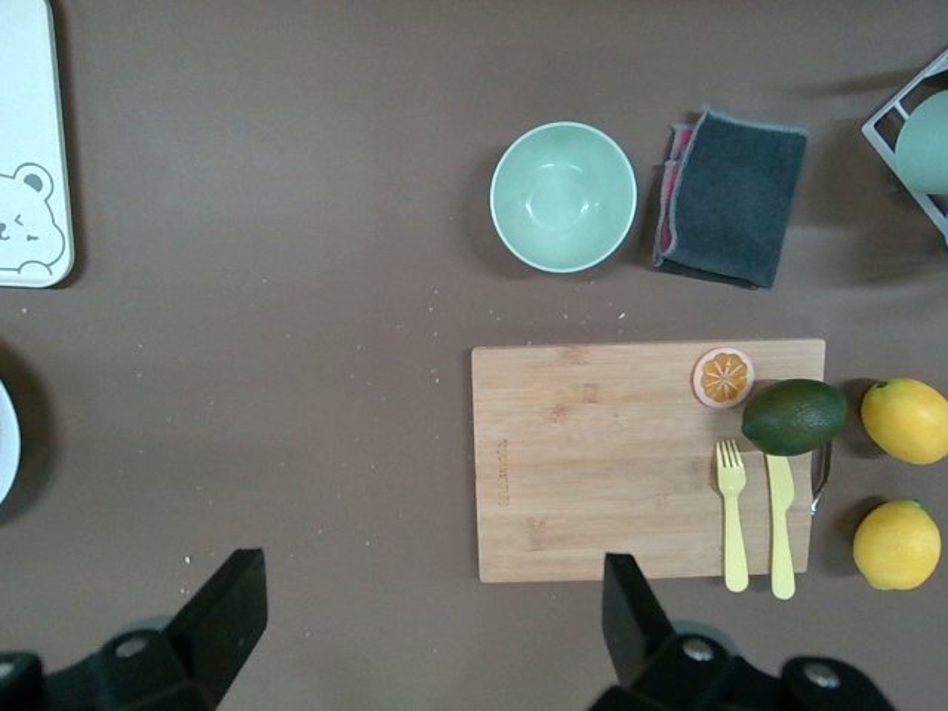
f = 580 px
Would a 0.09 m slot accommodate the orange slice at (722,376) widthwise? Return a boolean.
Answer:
True
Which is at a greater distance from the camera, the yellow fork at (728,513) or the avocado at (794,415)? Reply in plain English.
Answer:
Looks like the yellow fork.
